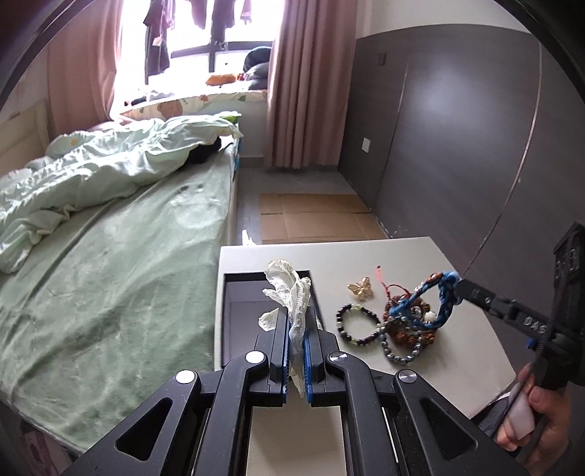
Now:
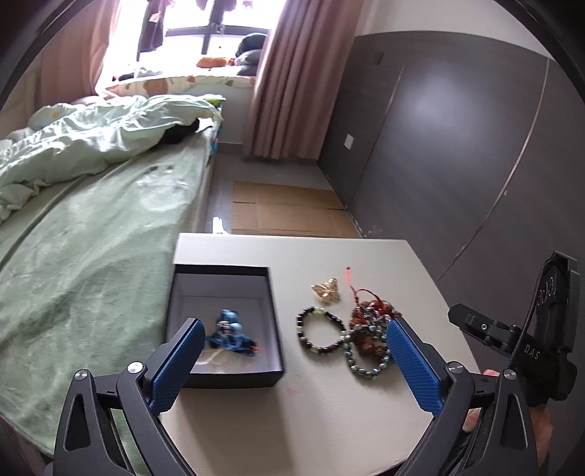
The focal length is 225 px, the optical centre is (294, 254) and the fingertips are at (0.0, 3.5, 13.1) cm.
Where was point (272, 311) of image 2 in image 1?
[317, 309]
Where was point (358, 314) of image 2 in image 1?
[390, 308]
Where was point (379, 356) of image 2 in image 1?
[412, 344]
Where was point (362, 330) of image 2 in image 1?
[395, 321]
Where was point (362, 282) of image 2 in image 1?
[392, 278]
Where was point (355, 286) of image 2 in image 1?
[386, 282]
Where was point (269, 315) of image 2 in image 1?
[313, 313]
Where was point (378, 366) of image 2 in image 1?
[411, 353]
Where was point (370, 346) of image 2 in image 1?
[403, 336]
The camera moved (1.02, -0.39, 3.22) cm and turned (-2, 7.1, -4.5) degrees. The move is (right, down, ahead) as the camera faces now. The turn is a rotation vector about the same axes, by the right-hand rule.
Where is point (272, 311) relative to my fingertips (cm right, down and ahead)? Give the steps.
Same point in image 1: (317, 309)
Lens distortion: small
With the camera's turn undone = (317, 309) rotated by (2, -7.1, 4.5) degrees = (285, 301)
Parallax in x = 285 - 272 = 13 px
Pixels from centre = 285 - 294 = -9 px
Depth = (focal length * move right - pixels from centre * move ahead) / parallax = (225 * 1.02 - (-9) * 3.22) / 13 = (229.5 - (-28.98)) / 13 = 258.48 / 13 = 19.9 cm
Right of the camera ≈ -1.9 cm
Down from the camera ≈ 5.2 cm
Offset = (right, down, depth) - fingertips = (-1.9, 5.2, 19.9) - (0.0, 3.5, 13.1) = (-1.9, 1.7, 6.8) cm
Between the fingers? no
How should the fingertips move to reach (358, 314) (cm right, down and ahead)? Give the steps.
Same point in image 1: (390, 308)
Lens distortion: too large to triangulate
Depth ≈ 27.2 cm
Right of the camera ≈ 8.2 cm
Down from the camera ≈ 7.6 cm
Offset = (right, down, depth) - fingertips = (8.2, 7.6, 27.2) - (0.0, 3.5, 13.1) = (8.2, 4.1, 14.1) cm
Between the fingers? no
